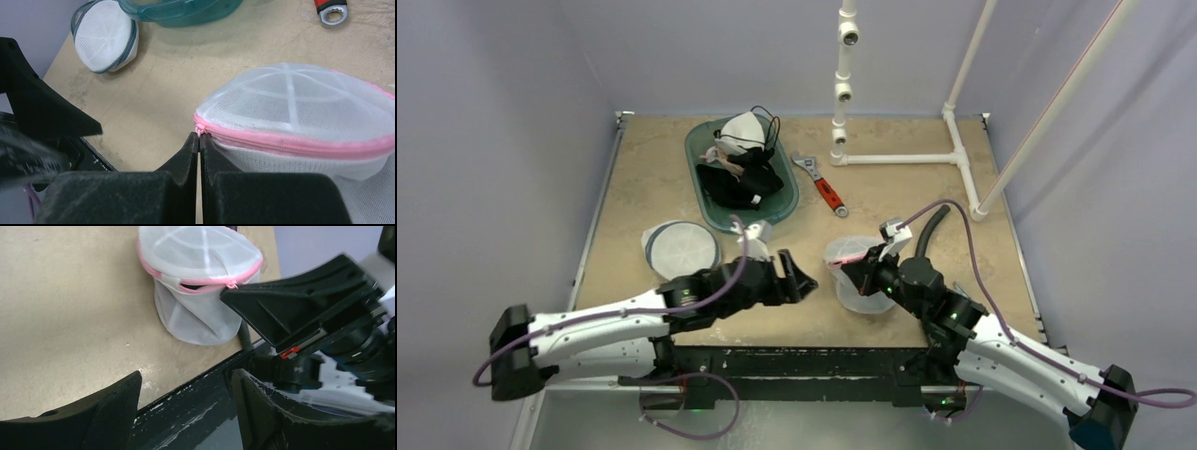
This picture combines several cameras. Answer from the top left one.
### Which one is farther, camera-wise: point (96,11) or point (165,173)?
point (96,11)

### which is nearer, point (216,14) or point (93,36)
point (216,14)

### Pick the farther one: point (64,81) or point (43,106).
point (64,81)

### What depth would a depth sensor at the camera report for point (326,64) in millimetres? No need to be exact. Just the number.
259

